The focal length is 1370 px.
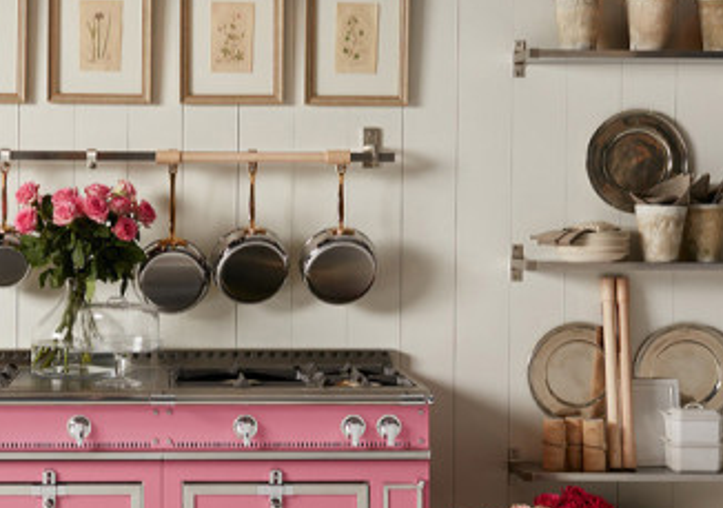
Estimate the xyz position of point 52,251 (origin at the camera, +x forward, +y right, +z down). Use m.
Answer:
(3.89, -0.89, -0.01)

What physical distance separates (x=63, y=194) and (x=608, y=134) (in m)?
1.72

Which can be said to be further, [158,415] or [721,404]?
[721,404]

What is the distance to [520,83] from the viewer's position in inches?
172

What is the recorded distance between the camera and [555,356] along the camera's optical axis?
437 cm

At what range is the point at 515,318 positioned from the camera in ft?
14.3

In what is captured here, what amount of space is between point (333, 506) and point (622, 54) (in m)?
1.63

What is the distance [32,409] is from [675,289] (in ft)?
6.77

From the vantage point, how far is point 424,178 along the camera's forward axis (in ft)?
14.2

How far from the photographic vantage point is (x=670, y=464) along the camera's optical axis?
424cm

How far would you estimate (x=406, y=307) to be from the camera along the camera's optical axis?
4.33 m

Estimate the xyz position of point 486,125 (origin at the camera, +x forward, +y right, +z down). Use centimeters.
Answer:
(436, 39, -40)

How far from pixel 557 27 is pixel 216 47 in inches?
41.6

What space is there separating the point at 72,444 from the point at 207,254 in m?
0.87

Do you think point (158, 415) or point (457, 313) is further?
point (457, 313)

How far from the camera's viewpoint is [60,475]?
363 cm

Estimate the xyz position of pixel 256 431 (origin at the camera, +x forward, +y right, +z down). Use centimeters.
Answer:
(369, -28, 48)

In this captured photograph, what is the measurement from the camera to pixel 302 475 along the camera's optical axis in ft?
12.2

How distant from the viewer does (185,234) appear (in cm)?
426

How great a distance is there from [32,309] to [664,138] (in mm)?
2057
